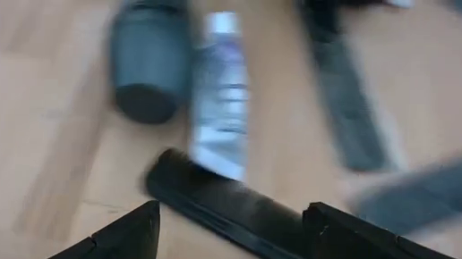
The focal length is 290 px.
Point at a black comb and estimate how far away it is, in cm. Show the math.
Location: (228, 210)
Edge pixels: (229, 240), (255, 191)
Apparent span = √((255 − 229)² + (240 − 191)²) = 55 px
Actual span ≈ 2.9 cm
Depth = focal length × actual span / apparent span = 290 × 2.9 / 55 = 15.3 cm
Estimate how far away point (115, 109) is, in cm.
16.9
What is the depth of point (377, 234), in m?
0.076
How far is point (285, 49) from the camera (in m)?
0.193
